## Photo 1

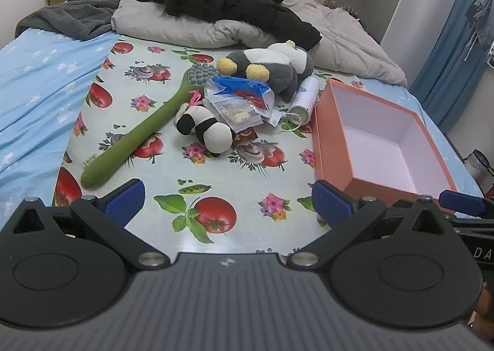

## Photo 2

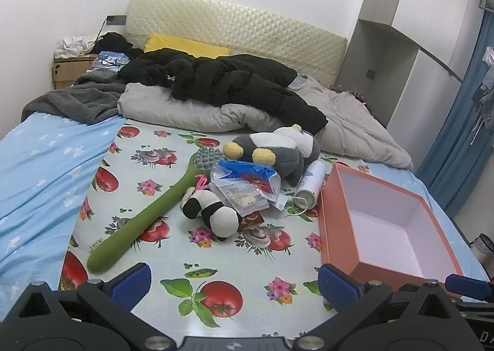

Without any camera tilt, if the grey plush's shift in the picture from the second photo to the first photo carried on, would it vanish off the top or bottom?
top
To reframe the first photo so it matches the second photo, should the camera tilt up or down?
up
